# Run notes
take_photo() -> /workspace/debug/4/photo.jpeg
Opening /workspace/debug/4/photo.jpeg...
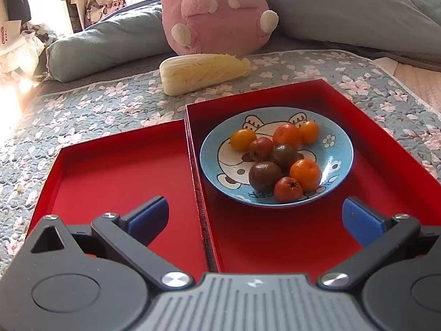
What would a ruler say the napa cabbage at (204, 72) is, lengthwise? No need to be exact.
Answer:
193 millimeters.
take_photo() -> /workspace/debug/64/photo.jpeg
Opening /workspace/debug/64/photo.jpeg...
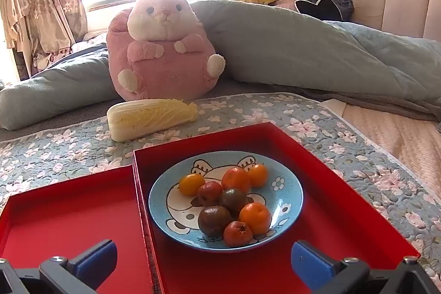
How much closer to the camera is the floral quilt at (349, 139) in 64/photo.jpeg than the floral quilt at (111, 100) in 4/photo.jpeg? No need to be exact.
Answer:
86 millimeters.
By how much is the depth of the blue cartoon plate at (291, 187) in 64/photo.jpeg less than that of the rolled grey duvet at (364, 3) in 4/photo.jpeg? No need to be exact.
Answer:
317 millimeters.
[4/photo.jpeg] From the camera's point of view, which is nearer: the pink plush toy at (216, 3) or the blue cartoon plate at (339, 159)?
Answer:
The blue cartoon plate.
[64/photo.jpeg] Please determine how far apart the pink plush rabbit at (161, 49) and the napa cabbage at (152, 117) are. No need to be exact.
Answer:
222 millimeters.
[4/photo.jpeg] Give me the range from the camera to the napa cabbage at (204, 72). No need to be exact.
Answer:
551 millimeters.
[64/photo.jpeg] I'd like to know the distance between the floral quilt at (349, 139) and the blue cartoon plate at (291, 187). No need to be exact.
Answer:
237 millimeters.
